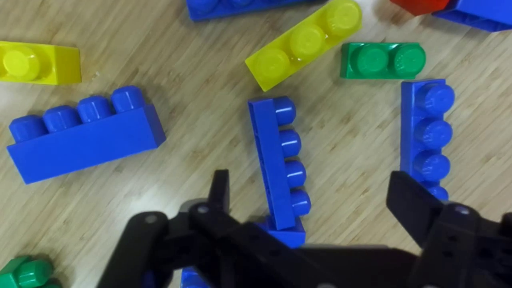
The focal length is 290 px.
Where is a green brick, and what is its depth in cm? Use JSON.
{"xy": [372, 60], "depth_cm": 23.4}
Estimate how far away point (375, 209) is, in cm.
31.0
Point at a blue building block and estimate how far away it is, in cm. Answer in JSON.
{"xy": [73, 139], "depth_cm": 25.0}
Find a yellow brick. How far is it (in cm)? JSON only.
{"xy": [333, 23], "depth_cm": 20.5}
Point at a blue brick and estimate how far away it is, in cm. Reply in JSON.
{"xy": [486, 14], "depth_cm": 23.0}
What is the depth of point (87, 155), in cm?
25.4
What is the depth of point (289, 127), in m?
0.28
